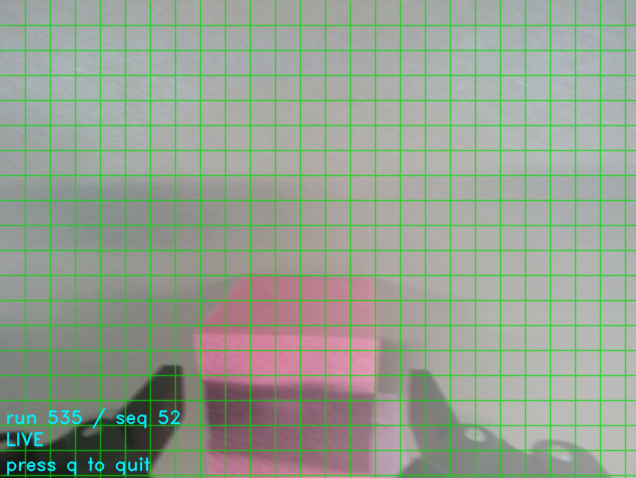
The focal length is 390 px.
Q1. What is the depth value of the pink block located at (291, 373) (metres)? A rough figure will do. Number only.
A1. 0.13

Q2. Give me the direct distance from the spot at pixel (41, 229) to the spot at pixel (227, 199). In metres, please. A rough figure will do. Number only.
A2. 0.09

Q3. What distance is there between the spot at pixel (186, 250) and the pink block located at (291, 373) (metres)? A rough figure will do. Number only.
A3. 0.09

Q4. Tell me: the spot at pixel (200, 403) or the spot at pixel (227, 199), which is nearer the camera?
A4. spot at pixel (227, 199)

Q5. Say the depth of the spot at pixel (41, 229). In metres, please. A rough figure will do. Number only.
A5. 0.18

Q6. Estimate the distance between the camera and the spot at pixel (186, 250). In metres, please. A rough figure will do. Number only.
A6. 0.18

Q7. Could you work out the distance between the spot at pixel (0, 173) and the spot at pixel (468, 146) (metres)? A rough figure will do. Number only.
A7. 0.21

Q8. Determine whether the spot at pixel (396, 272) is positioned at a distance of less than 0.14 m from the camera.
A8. No.

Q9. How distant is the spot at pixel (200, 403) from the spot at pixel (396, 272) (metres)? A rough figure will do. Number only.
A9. 0.12

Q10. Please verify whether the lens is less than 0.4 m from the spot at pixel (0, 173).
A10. Yes.

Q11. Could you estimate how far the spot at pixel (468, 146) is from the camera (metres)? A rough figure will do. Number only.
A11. 0.16

